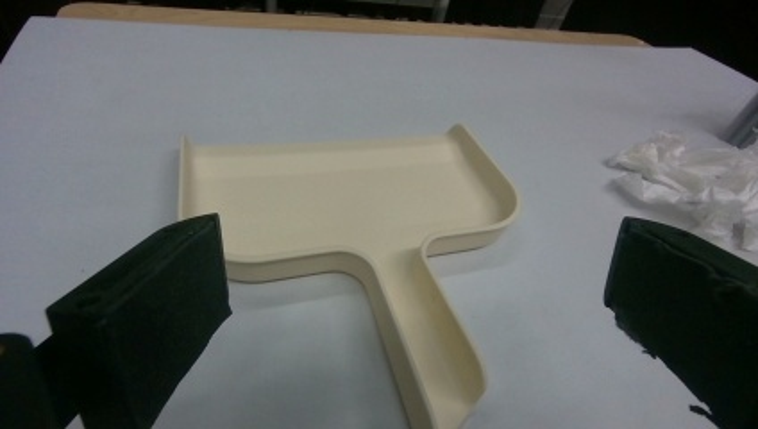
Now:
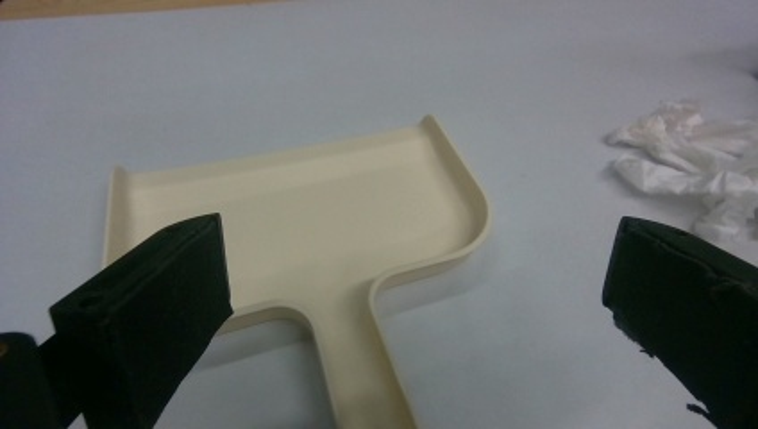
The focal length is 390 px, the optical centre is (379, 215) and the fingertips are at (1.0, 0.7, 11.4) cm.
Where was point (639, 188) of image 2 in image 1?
[639, 198]
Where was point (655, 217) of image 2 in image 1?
[655, 219]
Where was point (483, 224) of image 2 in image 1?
[513, 208]
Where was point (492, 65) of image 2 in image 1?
[506, 97]
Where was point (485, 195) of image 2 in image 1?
[513, 187]
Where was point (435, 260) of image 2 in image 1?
[473, 229]
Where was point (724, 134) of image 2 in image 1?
[706, 163]
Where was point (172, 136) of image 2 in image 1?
[229, 121]
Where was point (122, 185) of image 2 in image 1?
[188, 152]
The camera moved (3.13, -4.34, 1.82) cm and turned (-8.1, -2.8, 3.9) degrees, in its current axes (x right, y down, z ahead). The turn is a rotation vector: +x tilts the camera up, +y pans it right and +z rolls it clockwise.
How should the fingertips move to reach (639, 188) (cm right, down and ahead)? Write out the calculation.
In image 1: (639, 198)
Lens distortion: small
With the camera's turn undone = (639, 198) rotated by (8.1, 2.8, -3.9) degrees = (669, 121)
Shift in y = 121 - 188 = -67 px
Pixels from centre = 121 - 215 = -94 px
Depth = (focal length × move down - pixels from centre × move ahead) / shift = (390 × (-4.34) - (-94) × 1.82) / (-67) = (-1692.6 - (-171.08)) / (-67) = -1521.52 / (-67) = 22.7 cm
Right of the camera ≈ 15.3 cm
Down from the camera ≈ -1.6 cm
From the fingertips = (right, down, depth) - fingertips = (15.3, -1.6, 22.7) - (1.0, 0.7, 11.4) = (14.3, -2.3, 11.3) cm
Would closing now pinch that exact spot? no
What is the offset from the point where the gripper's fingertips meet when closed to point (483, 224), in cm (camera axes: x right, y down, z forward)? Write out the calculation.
In image 1: (513, 208)
Lens distortion: small
With the camera's turn undone = (513, 208) rotated by (8.1, 2.8, -3.9) degrees = (534, 142)
Shift in y = 142 - 224 = -82 px
Pixels from centre = 142 - 215 = -73 px
Depth = (focal length × move down - pixels from centre × move ahead) / shift = (390 × (-4.34) - (-73) × 1.82) / (-82) = (-1692.6 - (-132.86)) / (-82) = -1559.74 / (-82) = 19.0 cm
Right of the camera = (x - centre x) × depth / focal length = (483 - 379) × 19.0 / 390 = 5.1 cm
Down from the camera = (y - centre y) × depth / focal length = (224 - 215) × 19.0 / 390 = 0.4 cm
From the fingertips = (right, down, depth) - fingertips = (5.1, 0.4, 19.0) - (1.0, 0.7, 11.4) = (4.1, -0.3, 7.6) cm
Would closing now pinch that exact spot? no
